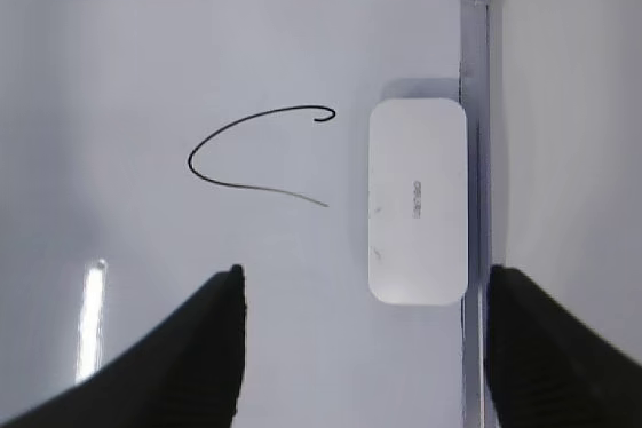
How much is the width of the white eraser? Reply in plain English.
The real width of the white eraser is roughly 6.0 cm.

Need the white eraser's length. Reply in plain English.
The estimated length of the white eraser is 12.9 cm.

